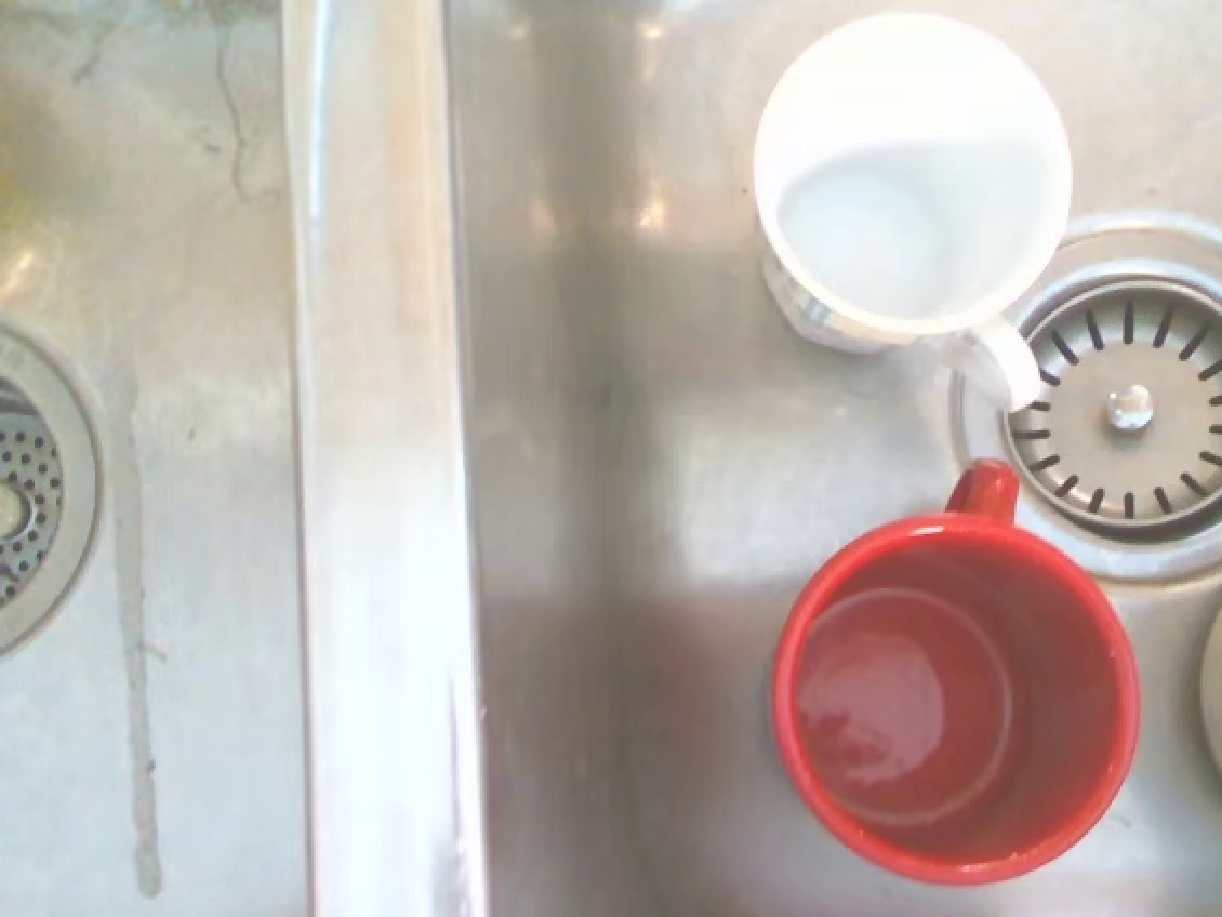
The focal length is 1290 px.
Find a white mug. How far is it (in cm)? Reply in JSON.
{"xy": [911, 178], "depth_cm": 41.1}
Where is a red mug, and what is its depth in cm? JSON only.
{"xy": [952, 697], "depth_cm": 41.8}
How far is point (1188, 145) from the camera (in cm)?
43.5
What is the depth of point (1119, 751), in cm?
33.4
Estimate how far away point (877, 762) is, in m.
0.415
